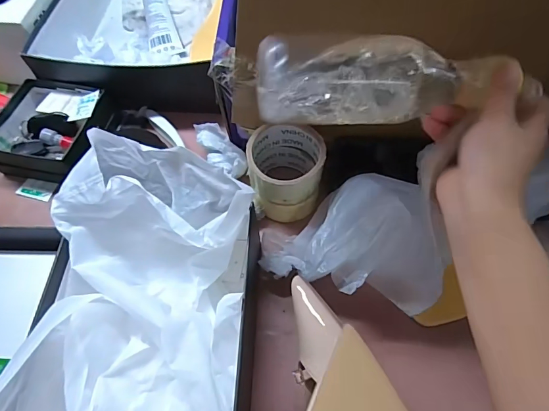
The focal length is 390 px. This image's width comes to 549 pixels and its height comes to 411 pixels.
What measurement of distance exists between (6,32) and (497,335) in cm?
70.3

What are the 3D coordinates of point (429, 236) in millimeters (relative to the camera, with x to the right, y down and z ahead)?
(130, 26, 324)

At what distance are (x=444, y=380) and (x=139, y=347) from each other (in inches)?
11.16

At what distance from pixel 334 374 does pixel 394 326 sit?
0.18 metres

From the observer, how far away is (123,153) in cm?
35.7

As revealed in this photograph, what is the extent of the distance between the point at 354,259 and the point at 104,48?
1.468 ft

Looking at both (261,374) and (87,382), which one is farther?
(261,374)

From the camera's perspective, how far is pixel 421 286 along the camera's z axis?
1.154ft

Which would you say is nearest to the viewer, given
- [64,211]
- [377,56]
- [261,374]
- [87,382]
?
[377,56]

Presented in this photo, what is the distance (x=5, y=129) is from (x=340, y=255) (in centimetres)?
46.1

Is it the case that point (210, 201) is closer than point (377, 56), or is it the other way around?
point (377, 56)

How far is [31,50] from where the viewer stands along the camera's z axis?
0.52 m

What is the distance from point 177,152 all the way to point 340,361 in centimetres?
22.7

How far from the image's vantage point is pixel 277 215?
451 millimetres

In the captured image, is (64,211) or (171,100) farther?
(171,100)

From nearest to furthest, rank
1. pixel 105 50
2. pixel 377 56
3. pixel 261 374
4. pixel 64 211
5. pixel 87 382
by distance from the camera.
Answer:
pixel 377 56 < pixel 87 382 < pixel 64 211 < pixel 261 374 < pixel 105 50

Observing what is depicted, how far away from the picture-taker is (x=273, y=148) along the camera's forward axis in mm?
478

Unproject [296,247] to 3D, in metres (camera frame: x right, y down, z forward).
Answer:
(0.025, 0.046, 0.423)

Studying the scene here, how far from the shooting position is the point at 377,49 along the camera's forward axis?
10.96 inches

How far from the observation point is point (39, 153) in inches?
19.65

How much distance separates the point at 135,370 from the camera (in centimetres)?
33.7

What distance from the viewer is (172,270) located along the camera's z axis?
0.40 meters

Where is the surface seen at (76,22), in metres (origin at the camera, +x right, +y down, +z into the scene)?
(-0.309, -0.287, 0.611)
